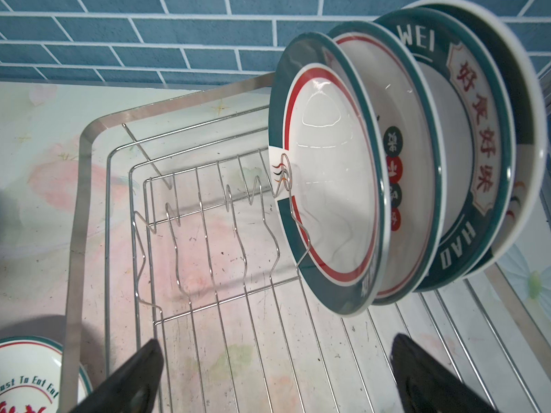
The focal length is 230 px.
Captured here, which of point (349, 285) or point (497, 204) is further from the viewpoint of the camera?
point (349, 285)

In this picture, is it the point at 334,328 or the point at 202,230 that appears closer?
the point at 334,328

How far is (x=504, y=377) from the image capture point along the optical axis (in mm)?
234

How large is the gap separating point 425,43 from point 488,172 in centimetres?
8.4

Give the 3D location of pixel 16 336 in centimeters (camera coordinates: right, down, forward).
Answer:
(-30.9, 14.4, 26.7)

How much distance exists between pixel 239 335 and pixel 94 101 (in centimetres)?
44.2

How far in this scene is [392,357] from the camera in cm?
8.8

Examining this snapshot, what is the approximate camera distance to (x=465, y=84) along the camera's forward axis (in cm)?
13.2

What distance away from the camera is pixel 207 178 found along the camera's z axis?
341mm

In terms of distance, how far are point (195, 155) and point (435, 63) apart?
0.306 m

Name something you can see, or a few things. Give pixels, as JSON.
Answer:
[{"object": "racked plates", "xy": [331, 186]}]

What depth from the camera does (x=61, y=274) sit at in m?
0.296

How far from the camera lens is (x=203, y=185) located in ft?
1.105

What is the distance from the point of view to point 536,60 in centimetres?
35.1

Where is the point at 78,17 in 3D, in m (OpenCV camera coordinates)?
(-0.301, -0.270, 0.365)

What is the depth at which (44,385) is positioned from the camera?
24.5cm

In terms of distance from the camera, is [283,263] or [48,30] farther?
[48,30]

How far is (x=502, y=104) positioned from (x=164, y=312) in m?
0.333
